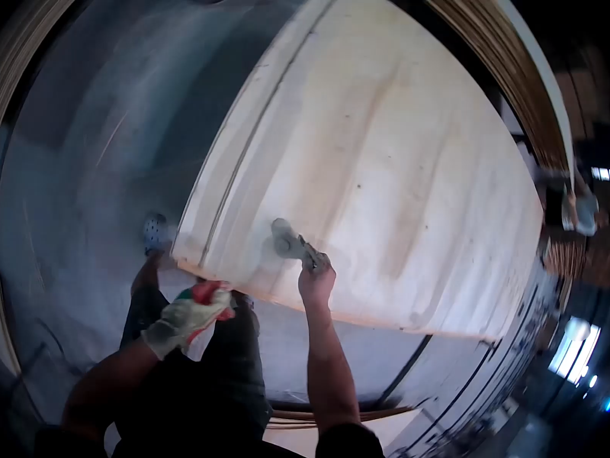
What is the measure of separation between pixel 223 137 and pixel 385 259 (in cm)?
60.4

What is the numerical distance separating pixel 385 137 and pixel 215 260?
0.615 m

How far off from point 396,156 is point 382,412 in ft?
7.946

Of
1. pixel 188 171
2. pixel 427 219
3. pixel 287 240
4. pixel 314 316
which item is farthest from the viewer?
pixel 188 171

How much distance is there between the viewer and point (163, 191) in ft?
3.253

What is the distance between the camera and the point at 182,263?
55.5 cm

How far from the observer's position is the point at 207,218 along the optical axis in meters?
0.555

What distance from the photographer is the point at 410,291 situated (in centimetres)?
78.4

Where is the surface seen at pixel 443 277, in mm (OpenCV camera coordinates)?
(574, 200, 832)

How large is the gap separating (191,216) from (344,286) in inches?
19.12

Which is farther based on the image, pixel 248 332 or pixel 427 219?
pixel 427 219

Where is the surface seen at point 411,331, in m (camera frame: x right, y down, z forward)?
(0.450, 0.430, 0.841)

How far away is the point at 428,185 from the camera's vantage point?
73.7 cm

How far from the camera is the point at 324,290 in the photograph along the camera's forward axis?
486mm

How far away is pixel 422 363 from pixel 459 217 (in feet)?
5.715

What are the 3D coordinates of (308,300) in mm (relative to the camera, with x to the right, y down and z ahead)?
(7, 153, 485)

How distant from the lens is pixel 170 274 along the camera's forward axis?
1.038 metres

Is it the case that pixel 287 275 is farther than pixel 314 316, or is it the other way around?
pixel 287 275

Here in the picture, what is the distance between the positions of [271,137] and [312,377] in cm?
56.5

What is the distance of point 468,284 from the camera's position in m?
0.903

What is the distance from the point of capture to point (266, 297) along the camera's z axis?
627 mm

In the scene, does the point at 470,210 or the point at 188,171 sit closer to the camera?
the point at 470,210

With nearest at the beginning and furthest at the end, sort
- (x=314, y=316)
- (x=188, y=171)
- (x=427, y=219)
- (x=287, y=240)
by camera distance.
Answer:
(x=314, y=316), (x=287, y=240), (x=427, y=219), (x=188, y=171)
